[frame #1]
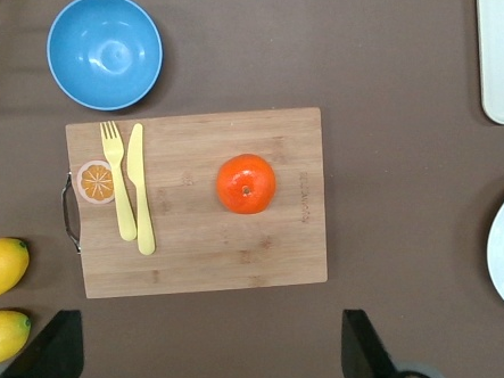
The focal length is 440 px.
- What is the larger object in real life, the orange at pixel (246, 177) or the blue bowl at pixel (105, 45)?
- the blue bowl
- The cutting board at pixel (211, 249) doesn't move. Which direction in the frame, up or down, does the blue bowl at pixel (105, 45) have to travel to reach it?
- down
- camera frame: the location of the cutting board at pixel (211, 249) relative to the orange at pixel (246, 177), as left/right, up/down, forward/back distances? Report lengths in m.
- left: 0.046 m, down: 0.101 m, forward: 0.067 m
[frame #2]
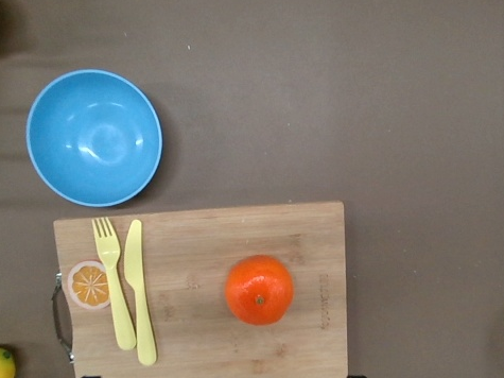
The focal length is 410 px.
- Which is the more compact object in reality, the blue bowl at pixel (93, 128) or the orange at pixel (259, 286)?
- the orange
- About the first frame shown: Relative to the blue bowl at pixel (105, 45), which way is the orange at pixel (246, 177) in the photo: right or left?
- right
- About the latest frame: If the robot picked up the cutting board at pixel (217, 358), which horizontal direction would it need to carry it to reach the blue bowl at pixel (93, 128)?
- left
